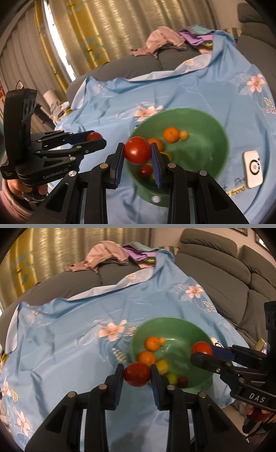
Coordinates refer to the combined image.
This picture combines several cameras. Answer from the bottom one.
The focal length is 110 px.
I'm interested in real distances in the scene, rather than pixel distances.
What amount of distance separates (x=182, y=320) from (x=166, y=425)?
27.1 cm

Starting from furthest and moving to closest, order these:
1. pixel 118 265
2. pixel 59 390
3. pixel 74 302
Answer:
pixel 118 265, pixel 74 302, pixel 59 390

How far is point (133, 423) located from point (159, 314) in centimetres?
39.1

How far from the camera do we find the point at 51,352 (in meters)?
0.246

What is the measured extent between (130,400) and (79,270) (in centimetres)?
63.5

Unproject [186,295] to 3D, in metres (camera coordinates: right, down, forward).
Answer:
(0.296, -0.278, 0.557)

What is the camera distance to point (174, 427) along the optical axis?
0.132 feet

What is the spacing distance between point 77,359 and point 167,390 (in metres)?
0.282

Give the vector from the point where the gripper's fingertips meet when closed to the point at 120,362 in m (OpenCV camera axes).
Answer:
(-0.042, 0.015, 0.109)

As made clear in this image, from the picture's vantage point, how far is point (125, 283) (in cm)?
52.5

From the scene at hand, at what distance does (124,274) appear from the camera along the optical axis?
53.7 centimetres

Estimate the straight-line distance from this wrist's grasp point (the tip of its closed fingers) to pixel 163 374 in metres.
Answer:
0.129

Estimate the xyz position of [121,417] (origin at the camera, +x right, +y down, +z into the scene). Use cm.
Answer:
(-3.5, 16.3, 17.7)

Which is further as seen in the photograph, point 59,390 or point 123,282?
point 123,282

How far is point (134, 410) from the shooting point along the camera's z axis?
18.6 cm

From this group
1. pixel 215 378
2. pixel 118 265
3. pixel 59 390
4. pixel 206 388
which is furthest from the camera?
pixel 118 265

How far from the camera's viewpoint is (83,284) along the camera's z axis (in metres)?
0.451

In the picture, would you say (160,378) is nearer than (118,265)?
Yes

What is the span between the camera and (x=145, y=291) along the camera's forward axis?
1.780 ft

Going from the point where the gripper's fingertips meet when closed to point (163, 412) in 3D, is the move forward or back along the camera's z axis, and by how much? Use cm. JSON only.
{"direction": "forward", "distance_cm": 4.1}

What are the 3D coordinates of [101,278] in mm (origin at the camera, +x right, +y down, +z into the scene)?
(-210, -351, 498)

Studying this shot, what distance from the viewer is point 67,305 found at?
0.420 metres

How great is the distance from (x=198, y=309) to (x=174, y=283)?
0.250 m

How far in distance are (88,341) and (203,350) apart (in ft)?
0.977

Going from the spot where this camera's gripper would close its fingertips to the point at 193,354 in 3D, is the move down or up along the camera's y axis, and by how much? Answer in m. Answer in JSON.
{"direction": "up", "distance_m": 0.019}

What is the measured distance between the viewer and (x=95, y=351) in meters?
0.291
